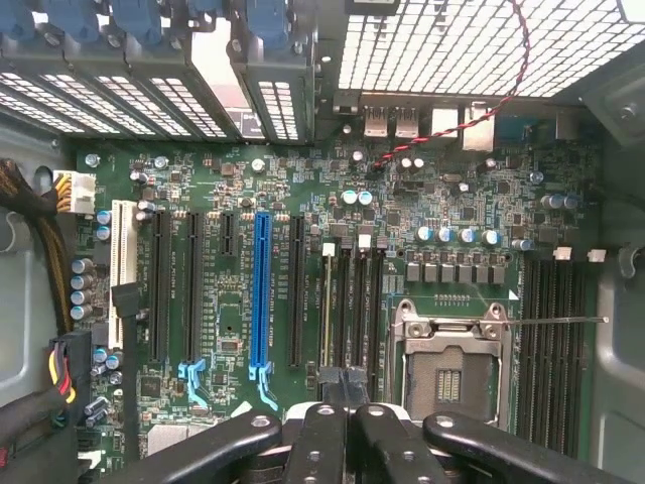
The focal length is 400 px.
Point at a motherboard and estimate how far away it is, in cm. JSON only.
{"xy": [302, 262], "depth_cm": 23.3}
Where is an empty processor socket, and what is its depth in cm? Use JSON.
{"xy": [449, 364], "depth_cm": 24.0}
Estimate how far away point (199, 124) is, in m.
0.20
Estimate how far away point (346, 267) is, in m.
0.24
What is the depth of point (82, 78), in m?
0.15
